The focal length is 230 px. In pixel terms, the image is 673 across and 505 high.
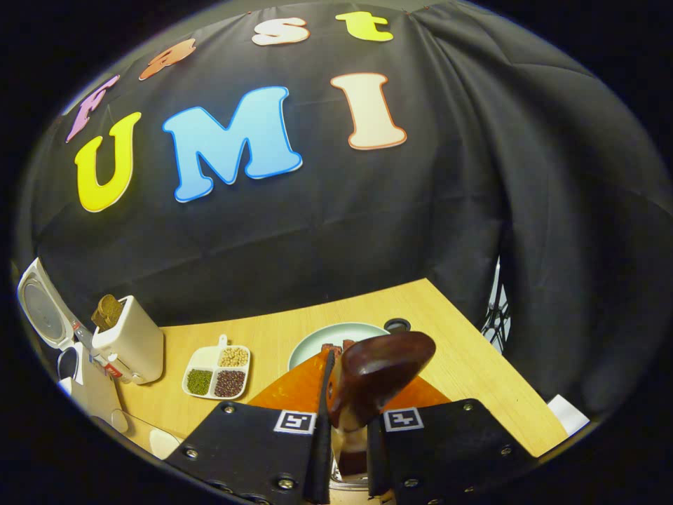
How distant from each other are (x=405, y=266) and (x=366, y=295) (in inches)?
7.83

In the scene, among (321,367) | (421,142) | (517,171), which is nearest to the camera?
(321,367)

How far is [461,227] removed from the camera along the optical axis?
1.999 feet

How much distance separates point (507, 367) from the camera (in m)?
0.246

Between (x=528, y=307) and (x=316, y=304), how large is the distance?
63.4 centimetres

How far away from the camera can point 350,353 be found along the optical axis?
0.213 ft

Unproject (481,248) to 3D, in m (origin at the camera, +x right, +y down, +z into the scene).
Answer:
(0.448, -0.016, 0.592)

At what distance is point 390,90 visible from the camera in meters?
0.484

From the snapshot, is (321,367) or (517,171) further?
(517,171)

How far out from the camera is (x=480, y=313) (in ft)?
2.279

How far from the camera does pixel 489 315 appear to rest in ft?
2.242

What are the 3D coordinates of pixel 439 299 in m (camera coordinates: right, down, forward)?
(0.236, 0.121, 0.467)

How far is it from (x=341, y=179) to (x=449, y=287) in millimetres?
508

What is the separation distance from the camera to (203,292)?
56.4 cm

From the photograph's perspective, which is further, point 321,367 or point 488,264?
point 488,264

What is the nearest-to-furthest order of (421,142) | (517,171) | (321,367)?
(321,367), (517,171), (421,142)

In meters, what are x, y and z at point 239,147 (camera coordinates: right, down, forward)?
(-0.247, -0.300, 0.474)

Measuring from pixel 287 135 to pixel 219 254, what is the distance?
1.293 feet

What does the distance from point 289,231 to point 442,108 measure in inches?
25.40

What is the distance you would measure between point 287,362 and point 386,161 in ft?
1.907

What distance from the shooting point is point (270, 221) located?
0.553m

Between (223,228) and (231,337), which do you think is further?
(223,228)

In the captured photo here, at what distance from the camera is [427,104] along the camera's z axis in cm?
51.0
